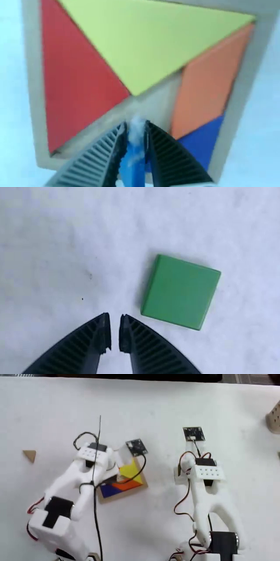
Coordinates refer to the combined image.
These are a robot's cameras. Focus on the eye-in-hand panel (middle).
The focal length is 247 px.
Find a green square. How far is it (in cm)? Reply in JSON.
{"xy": [180, 292], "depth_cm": 13.8}
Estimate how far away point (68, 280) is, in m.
0.145
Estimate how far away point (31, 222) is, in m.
0.139
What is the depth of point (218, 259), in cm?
14.1
